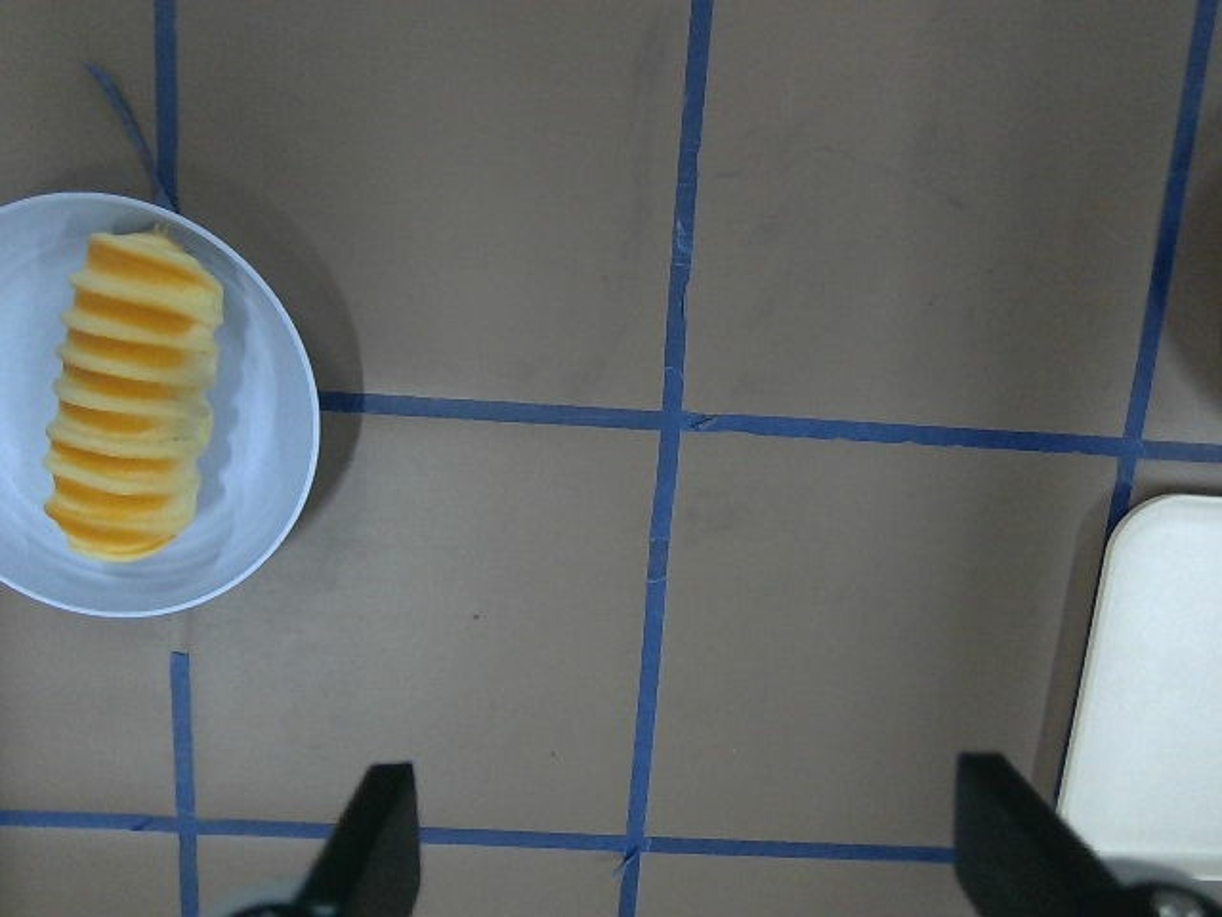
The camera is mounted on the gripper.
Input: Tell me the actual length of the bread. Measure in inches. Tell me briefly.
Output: Around 6 inches long.
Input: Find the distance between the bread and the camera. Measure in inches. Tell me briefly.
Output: That's 16 inches.
